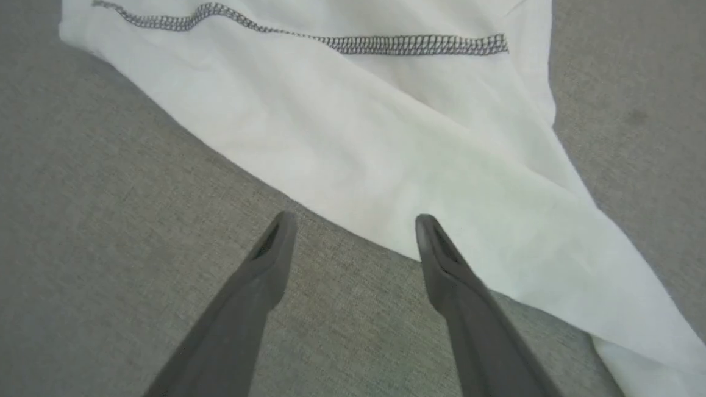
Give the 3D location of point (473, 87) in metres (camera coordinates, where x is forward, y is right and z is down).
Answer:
(0.132, 0.053, -0.049)

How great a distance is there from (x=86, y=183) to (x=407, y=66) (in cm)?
15.2

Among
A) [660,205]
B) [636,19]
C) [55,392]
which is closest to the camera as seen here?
[55,392]

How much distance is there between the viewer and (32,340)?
110mm

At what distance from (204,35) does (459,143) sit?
0.130 m

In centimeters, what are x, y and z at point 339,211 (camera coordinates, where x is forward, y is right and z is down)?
(13.0, -0.6, 0.6)

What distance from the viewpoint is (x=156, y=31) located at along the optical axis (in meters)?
0.140

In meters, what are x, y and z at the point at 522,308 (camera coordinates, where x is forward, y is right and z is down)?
(0.132, 0.073, 0.048)

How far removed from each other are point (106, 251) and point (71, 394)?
5.6 cm

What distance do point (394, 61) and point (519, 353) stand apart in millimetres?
124

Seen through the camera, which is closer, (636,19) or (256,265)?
(256,265)

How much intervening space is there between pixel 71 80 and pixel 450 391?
214mm

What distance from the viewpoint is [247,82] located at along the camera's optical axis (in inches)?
5.40

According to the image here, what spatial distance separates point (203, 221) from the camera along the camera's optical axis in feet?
0.399

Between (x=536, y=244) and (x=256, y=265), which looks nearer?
(x=256, y=265)

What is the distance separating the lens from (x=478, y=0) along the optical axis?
127mm

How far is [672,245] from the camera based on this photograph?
0.131m

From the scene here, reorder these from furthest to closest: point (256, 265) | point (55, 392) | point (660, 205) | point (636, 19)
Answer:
1. point (636, 19)
2. point (660, 205)
3. point (55, 392)
4. point (256, 265)

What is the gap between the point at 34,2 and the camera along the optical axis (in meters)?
0.140

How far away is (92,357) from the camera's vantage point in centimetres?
11.0

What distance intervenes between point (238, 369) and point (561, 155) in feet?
0.474

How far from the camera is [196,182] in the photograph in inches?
4.92

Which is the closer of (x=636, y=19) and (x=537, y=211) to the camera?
(x=537, y=211)
